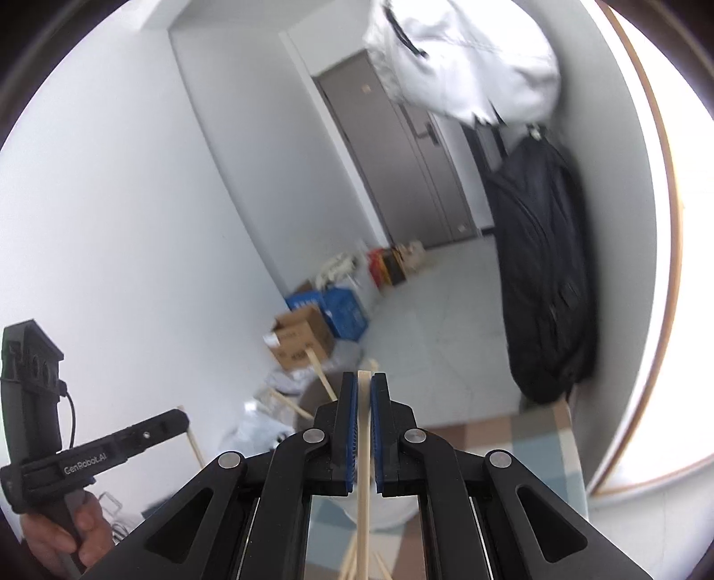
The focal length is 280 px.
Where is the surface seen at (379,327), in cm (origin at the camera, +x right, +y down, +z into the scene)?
(8.9, 10.9, 161.1)

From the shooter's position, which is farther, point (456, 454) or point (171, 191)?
point (171, 191)

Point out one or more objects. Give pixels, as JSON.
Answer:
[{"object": "single pale wooden chopstick", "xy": [364, 469]}]

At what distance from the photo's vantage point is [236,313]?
1.198 meters

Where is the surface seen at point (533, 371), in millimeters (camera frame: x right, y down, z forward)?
(291, 108, 403)

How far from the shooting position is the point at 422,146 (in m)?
2.026

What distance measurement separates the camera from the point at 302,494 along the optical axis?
0.061 metres

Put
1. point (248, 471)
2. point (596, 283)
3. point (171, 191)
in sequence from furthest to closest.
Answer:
point (171, 191)
point (596, 283)
point (248, 471)

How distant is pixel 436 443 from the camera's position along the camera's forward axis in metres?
0.075

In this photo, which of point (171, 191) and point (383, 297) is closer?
point (171, 191)

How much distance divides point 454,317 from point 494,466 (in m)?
1.389

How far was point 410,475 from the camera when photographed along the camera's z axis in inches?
2.60

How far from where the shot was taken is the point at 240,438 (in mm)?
919

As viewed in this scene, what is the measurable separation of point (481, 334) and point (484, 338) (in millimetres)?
32

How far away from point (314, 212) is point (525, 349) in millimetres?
1756

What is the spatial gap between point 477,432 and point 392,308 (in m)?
1.425

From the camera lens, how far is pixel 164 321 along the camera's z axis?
88.6cm

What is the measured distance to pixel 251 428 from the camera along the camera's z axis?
37.64 inches
